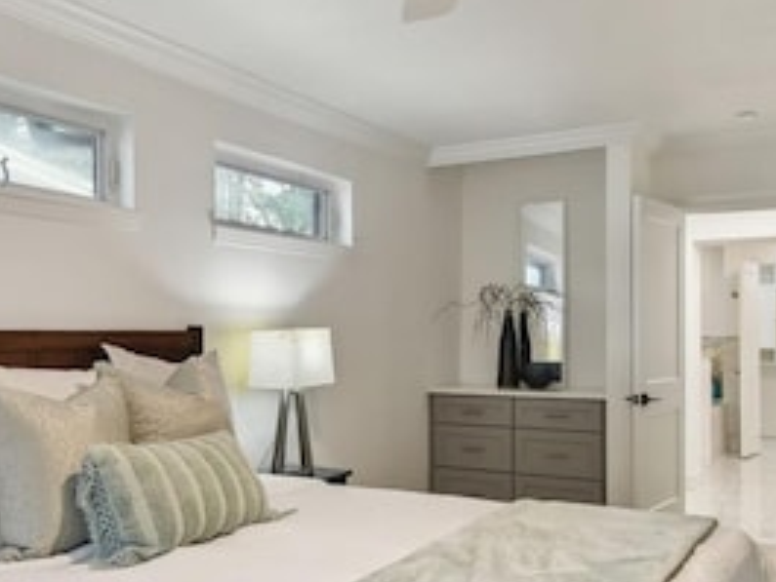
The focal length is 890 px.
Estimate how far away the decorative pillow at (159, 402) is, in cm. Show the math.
Endpoints: (103, 375), (226, 412)
Physical size ~ 38.2 cm
Size in the image = sqrt((226 - 103)**2 + (412 - 375)**2) = 128 px
Distance = focal length * physical size / size in the image = 890 * 38.2 / 128 = 265.6 cm
